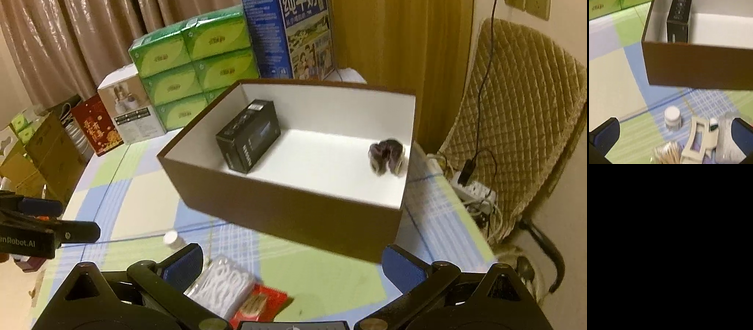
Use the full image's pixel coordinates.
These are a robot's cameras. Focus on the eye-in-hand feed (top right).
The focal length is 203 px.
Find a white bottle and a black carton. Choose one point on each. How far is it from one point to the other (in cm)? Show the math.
White bottle: pixel (671, 117), depth ≈ 30.7 cm
Black carton: pixel (678, 18), depth ≈ 39.5 cm
Gap in the image plane ≈ 17.6 cm
Depth gap = 39.5 - 30.7 = 8.8 cm
Total distance = sqrt(gap in the image plane^2 + depth gap^2) = sqrt(17.6^2 + 8.8^2) = 19.7 cm
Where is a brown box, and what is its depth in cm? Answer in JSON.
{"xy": [734, 72], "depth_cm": 34.0}
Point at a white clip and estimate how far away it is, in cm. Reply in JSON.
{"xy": [697, 144], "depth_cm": 30.4}
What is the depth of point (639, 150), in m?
0.314
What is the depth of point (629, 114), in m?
0.356
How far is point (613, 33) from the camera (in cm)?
49.0
